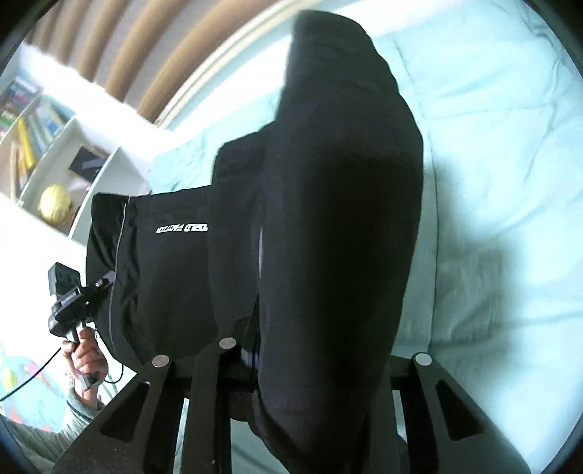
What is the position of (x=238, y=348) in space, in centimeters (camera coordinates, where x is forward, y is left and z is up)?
(7.9, 2.0, -4.0)

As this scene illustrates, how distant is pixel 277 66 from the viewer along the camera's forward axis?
1.891 feet

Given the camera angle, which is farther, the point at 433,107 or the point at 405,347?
the point at 433,107

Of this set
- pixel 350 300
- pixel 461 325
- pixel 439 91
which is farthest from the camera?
pixel 439 91

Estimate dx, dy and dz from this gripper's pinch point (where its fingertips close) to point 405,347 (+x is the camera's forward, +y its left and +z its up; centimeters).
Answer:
(8.1, -12.8, -8.1)

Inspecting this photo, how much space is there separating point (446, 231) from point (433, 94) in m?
0.281

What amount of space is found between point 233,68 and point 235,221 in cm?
74.3

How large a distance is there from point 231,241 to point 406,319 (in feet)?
0.680

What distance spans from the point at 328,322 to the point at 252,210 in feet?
0.445

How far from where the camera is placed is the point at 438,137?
0.270 meters

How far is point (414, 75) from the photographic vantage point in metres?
0.310

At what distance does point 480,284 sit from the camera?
17.1 cm

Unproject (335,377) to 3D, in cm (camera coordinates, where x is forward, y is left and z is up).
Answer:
(4.8, -1.1, -3.3)

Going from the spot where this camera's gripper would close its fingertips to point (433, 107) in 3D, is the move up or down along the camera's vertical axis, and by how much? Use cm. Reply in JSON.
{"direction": "up", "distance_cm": 28.2}

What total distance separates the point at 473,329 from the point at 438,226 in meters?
0.135

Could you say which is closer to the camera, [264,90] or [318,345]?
[318,345]

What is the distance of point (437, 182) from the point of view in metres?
0.258

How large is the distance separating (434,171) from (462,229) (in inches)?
4.12

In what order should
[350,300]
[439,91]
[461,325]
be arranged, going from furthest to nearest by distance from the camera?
[439,91] > [461,325] > [350,300]

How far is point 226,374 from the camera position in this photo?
67 mm

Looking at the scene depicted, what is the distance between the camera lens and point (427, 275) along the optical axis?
0.749 feet

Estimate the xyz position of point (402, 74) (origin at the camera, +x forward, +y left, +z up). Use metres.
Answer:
(0.332, -0.237, 0.362)

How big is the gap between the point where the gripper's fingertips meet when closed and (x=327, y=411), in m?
0.083

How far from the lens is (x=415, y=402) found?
0.173 feet

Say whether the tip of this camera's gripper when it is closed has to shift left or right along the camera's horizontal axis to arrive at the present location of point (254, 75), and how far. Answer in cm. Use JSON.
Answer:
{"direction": "left", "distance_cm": 12.9}

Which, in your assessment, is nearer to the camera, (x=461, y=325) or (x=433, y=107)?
(x=461, y=325)

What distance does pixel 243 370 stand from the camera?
0.229 ft
